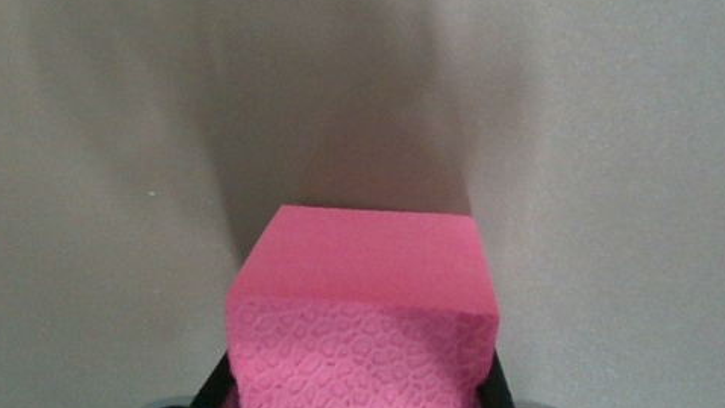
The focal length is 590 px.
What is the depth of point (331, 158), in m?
0.177
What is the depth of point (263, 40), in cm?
16.8
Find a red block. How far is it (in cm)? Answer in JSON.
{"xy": [363, 357], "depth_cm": 12.6}
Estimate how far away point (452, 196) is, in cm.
17.6
